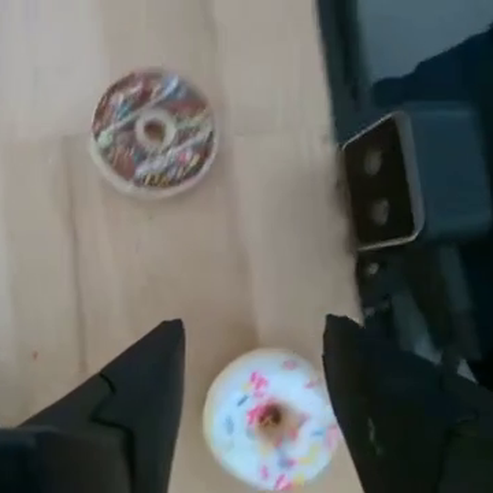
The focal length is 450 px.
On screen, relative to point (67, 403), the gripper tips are higher.
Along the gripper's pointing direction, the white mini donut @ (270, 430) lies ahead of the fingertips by 3.4cm.
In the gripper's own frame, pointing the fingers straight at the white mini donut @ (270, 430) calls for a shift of 1.2cm to the right and 6.2cm down.
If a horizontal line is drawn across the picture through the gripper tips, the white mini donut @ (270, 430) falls below it.
